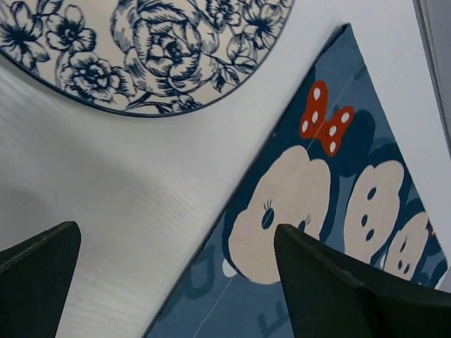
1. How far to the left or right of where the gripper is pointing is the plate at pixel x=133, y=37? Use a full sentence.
Compared with the fingertips, the plate at pixel x=133, y=37 sits off to the side by 27 millimeters left.
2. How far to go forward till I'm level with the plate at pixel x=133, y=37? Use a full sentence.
Measured along the approach axis, the fingertips are short of the plate at pixel x=133, y=37 by 106 millimeters.
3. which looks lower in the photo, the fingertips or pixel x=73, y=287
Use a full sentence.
Pixel x=73, y=287 is lower in the photo.
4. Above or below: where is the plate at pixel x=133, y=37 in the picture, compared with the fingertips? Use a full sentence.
The plate at pixel x=133, y=37 appears above the fingertips in the picture.
